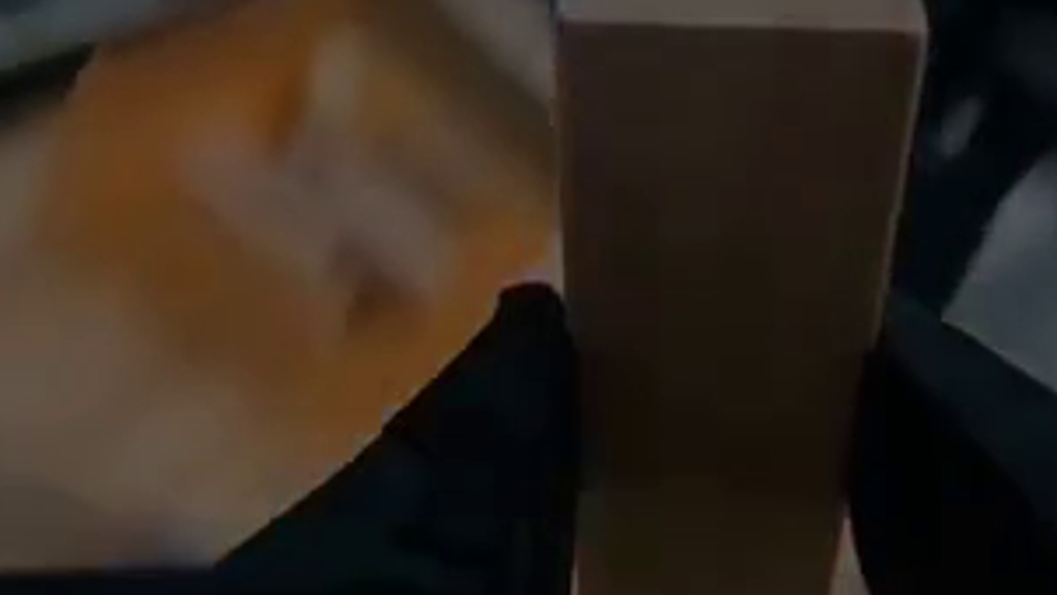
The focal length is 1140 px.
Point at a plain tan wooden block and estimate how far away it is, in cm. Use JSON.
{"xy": [740, 40], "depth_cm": 7.7}
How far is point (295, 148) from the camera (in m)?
0.555
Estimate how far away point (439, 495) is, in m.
0.066
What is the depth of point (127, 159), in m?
0.498
